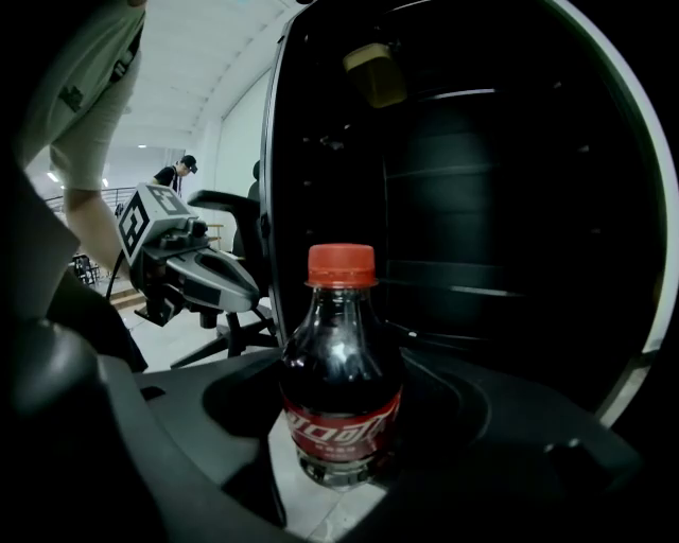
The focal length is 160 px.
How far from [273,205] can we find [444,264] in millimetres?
358

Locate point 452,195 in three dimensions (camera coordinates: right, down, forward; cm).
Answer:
(24.5, -16.8, 29.1)

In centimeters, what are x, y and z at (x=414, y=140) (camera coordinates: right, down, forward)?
(17.9, -32.2, 30.6)

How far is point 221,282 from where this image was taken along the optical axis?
0.475 ft

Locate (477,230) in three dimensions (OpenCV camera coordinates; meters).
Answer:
(0.292, -0.089, 0.275)

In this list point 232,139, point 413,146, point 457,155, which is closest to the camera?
point 457,155

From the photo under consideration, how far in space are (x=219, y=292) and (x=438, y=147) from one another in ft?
1.593

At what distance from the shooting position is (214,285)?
5.44 inches

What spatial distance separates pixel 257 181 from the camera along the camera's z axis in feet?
2.922

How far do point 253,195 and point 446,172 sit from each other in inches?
40.43

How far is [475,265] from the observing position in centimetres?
28.8

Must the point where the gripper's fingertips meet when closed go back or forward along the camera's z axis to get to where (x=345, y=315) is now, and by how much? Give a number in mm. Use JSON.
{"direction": "back", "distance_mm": 20}

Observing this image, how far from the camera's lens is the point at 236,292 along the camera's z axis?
148mm

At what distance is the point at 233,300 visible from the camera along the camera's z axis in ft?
0.488

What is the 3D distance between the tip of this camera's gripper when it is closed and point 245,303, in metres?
0.108

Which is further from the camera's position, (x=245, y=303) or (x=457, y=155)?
(x=457, y=155)

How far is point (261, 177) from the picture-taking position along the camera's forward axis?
0.181m

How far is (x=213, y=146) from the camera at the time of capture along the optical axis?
1514 mm

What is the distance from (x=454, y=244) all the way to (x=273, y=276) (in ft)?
1.193

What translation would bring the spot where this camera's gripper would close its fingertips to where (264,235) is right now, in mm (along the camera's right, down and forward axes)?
(-91, -100, 87)

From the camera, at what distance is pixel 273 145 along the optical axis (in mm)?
163

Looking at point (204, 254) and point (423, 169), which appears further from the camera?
point (423, 169)

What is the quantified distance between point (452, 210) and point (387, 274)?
0.716 ft

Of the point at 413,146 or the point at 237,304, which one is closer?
the point at 237,304

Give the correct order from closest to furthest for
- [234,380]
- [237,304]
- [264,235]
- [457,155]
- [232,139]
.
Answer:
[234,380]
[237,304]
[264,235]
[457,155]
[232,139]

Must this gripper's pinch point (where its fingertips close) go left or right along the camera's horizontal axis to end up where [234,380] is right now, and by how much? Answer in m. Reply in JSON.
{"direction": "left", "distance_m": 0.046}

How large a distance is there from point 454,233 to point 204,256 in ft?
1.480
